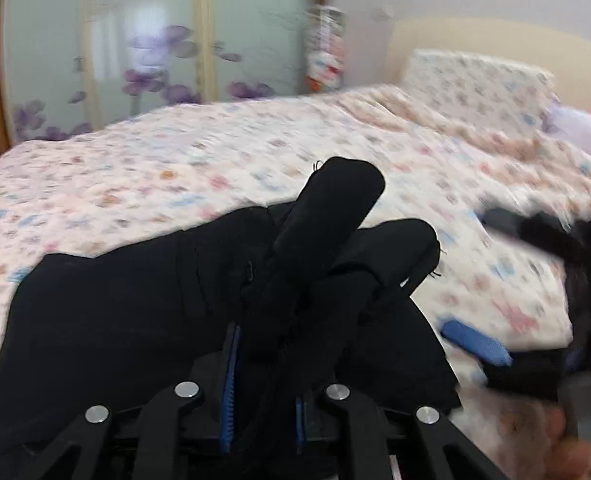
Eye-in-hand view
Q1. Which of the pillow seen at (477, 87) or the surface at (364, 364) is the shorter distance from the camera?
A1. The surface at (364, 364)

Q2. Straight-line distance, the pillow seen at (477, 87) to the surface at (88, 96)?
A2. 221.8 cm

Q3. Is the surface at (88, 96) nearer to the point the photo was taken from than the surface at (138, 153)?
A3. No

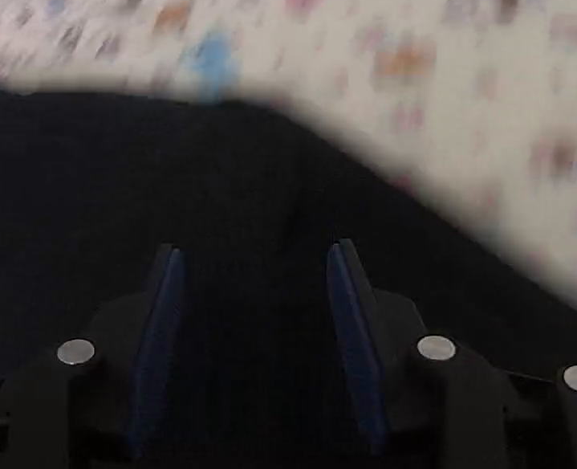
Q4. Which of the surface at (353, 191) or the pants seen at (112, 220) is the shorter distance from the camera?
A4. The surface at (353, 191)

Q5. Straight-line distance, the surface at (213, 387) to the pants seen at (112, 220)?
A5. 9.3 cm

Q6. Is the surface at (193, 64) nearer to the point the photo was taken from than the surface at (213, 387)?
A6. No

